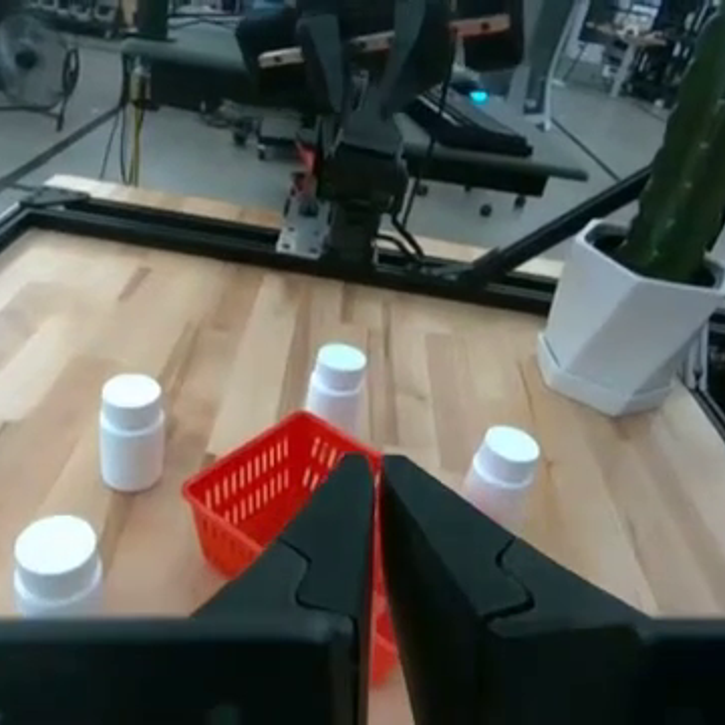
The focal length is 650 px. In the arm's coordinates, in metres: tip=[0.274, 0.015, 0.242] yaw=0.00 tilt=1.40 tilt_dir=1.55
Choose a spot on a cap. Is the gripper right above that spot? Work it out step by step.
Cap: pixel (506, 456)
Going straight down, the gripper lands: below the image
Gap right in the image ≈ 0.134 m
Gap up in the image ≈ 0.245 m
Image right, in the arm's axes = (cos(yaw), sin(yaw)) = (cos(0.00), sin(0.00)) = (1.000, 0.000)
Image up, in the arm's axes = (-sin(yaw), cos(yaw)) = (0.000, 1.000)
Move = gap right × image right + gap up × image up = 0.134 × (1.000, 0.000) + 0.245 × (0.000, 1.000) = (0.134, 0.245) m
Target = tip + move = (0.274, 0.015) + (0.134, 0.245) = (0.408, 0.260) m
Length of the move = √(0.134² + 0.245²) = 0.279 m
Lined up (within 0.02 m)? 0.279 ≥ 0.02, so no
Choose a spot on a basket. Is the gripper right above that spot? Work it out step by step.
Basket: pixel (246, 494)
Going straight down, the gripper lands: below the image
Gap right in the image ≈ -0.024 m
Gap up in the image ≈ 0.230 m
Image right, in the arm's axes = (cos(yaw), sin(yaw)) = (cos(0.00), sin(0.00)) = (1.000, 0.000)
Image up, in the arm's axes = (-sin(yaw), cos(yaw)) = (0.000, 1.000)
Move = gap right × image right + gap up × image up = -0.024 × (1.000, 0.000) + 0.230 × (0.000, 1.000) = (-0.024, 0.230) m
Target = tip + move = (0.274, 0.015) + (-0.024, 0.230) = (0.250, 0.245) m
Length of the move = √((-0.024)² + 0.230²) = 0.231 m
Lined up (within 0.02 m)? 0.231 ≥ 0.02, so no
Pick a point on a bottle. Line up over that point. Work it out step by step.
Bottle: pixel (131, 419)
Going straight down, the gripper lands: below the image
Gap right in the image ≈ -0.099 m
Gap up in the image ≈ 0.244 m
Image right, in the arm's axes = (cos(yaw), sin(yaw)) = (cos(0.00), sin(0.00)) = (1.000, 0.000)
Image up, in the arm's axes = (-sin(yaw), cos(yaw)) = (0.000, 1.000)
Move = gap right × image right + gap up × image up = -0.099 × (1.000, 0.000) + 0.244 × (0.000, 1.000) = (-0.099, 0.244) m
Target = tip + move = (0.274, 0.015) + (-0.099, 0.244) = (0.175, 0.259) m
Length of the move = √((-0.099)² + 0.244²) = 0.263 m
Lined up before the move (within 0.02 m)? 0.263 ≥ 0.02, so no
